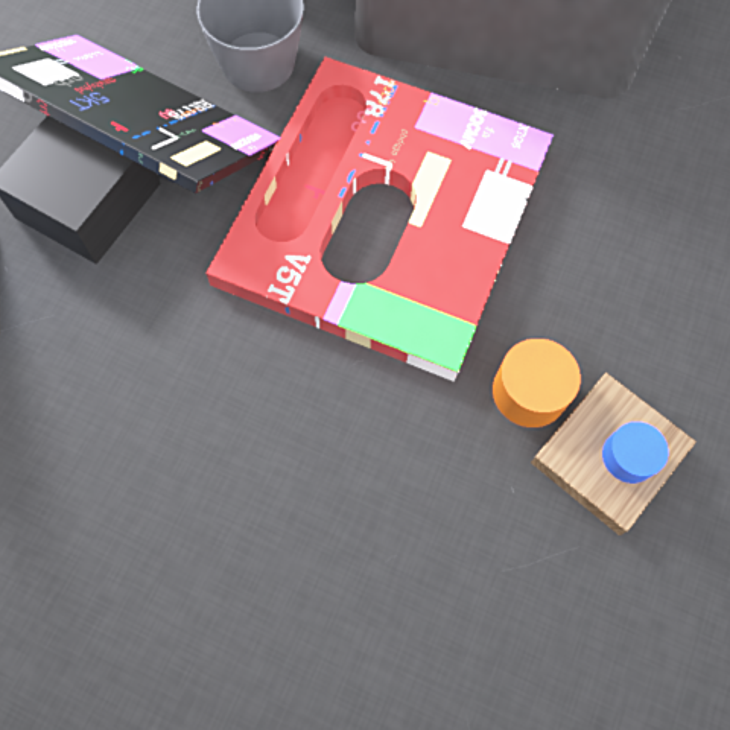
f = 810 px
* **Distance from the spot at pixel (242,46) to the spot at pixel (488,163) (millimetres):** 178
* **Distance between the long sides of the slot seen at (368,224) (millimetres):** 40
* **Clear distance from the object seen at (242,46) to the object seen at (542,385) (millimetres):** 219
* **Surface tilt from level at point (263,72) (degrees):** 79
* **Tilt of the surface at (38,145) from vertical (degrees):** 90
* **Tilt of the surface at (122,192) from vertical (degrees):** 0
